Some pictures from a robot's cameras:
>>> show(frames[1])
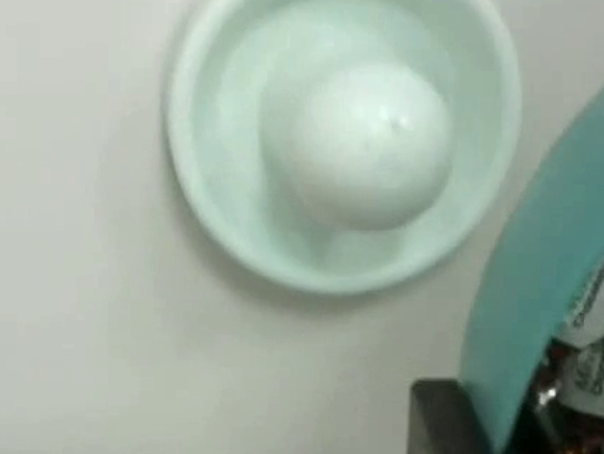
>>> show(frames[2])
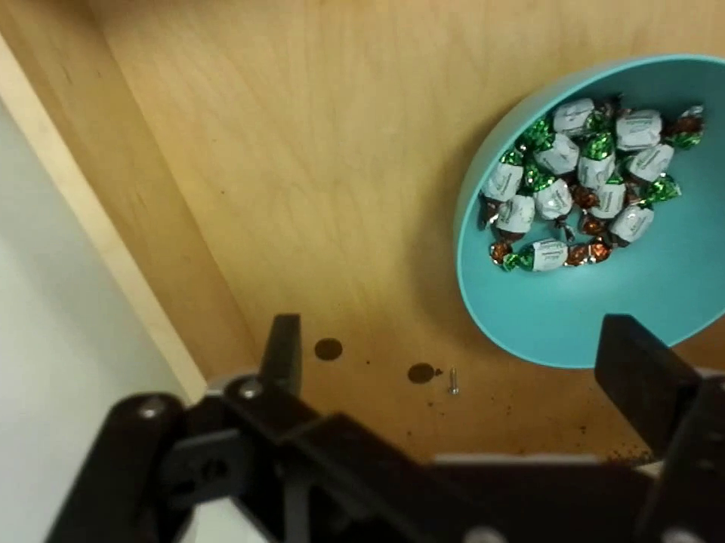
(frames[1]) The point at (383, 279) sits 31.8 centimetres from the camera.
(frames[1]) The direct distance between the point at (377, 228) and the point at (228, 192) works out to 5.3 centimetres.
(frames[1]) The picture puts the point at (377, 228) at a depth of 27.4 centimetres.
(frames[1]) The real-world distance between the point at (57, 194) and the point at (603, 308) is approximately 17.9 centimetres.
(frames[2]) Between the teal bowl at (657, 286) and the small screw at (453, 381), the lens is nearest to the teal bowl.
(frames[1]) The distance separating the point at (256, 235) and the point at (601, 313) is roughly 14.6 centimetres.
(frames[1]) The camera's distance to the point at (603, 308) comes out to 17.9 centimetres.
